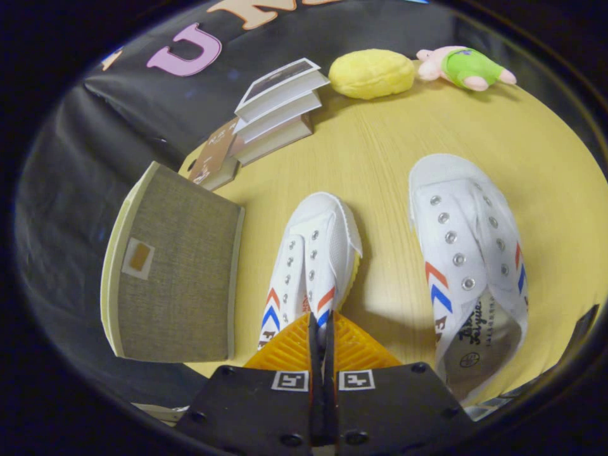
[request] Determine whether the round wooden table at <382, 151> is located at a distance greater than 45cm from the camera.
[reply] No
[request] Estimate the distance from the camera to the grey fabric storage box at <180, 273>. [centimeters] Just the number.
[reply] 21.2
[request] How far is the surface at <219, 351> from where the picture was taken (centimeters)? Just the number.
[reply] 22.1
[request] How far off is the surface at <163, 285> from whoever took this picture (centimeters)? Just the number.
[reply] 18.6
